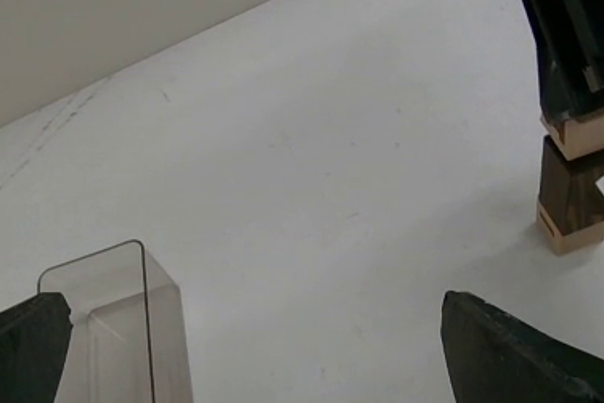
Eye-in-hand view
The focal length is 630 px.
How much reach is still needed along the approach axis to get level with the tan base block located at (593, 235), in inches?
About 5.9in along the axis.
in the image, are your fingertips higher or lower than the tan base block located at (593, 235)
The fingertips are lower in the image.
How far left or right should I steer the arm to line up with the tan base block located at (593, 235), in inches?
Close to 7.7in right.
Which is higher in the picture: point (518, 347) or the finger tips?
The finger tips are higher in the picture.
